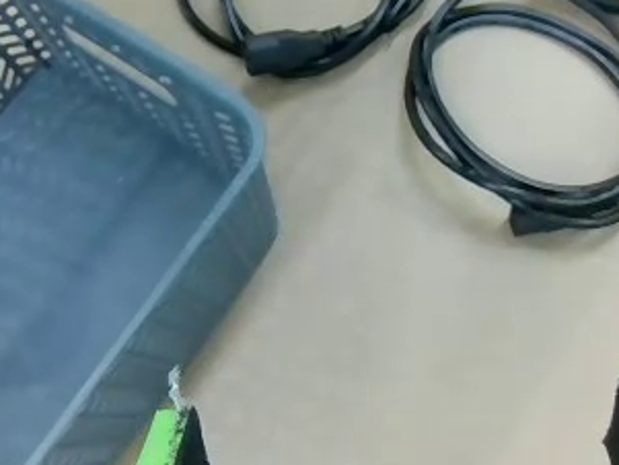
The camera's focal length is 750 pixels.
* **the spot at x=38, y=439 depth value:** 40.1 cm
* **distance the spot at x=523, y=223 to the spot at x=120, y=289:** 23.0 cm
* **depth reading for the spot at x=587, y=77:** 42.7 cm
* **true distance the spot at x=381, y=169 to the spot at x=578, y=435:** 18.6 cm
* **estimated depth of the spot at x=120, y=289:** 42.0 cm
